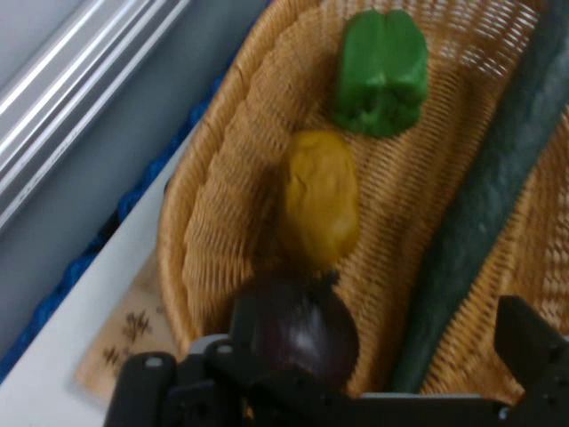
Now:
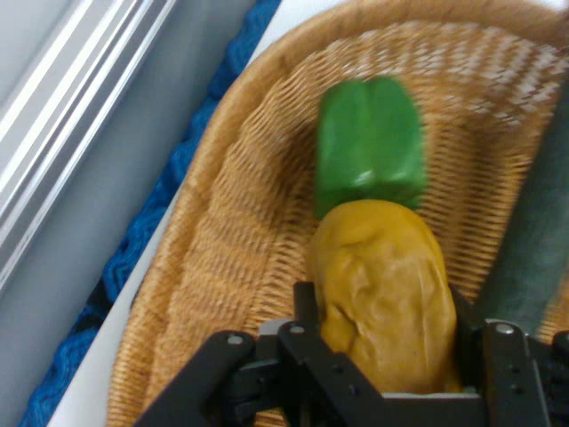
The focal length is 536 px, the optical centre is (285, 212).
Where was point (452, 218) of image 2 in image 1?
[443, 139]
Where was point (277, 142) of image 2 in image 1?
[302, 66]
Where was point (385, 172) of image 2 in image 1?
[395, 74]
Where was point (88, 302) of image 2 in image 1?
[98, 234]
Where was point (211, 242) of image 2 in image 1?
[244, 128]
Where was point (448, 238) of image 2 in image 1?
[440, 154]
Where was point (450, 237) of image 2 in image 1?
[441, 153]
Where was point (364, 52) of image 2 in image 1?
out of view
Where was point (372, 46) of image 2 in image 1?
out of view
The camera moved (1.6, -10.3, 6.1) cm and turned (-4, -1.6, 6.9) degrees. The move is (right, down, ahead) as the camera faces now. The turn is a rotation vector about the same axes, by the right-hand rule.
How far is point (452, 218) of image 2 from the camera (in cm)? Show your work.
In image 1: (443, 139)
Lens distortion: small
Corrected for the turn = (443, 139) rotated by (4, 1.6, -6.9) degrees = (449, 80)
Parallax in y = 80 − 218 = -138 px
Pixels from centre = 80 − 212 = -132 px
Depth = (focal length × move down − pixels from centre × move ahead) / parallax = (536 × (-10.3) − (-132) × 6.1) / (-138) = (-5520.8 − (-805.2)) / (-138) = -4715.6 / (-138) = 34.2 cm
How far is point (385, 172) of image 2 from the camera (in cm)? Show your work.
In image 1: (395, 74)
Lens distortion: small
Corrected for the turn = (395, 74) rotated by (4, 1.6, -6.9) degrees = (393, 19)
Parallax in y = 19 − 172 = -153 px
Pixels from centre = 19 − 212 = -193 px
Depth = (focal length × move down − pixels from centre × move ahead) / parallax = (536 × (-10.3) − (-193) × 6.1) / (-153) = (-5520.8 − (-1177.3)) / (-153) = -4343.5 / (-153) = 28.4 cm
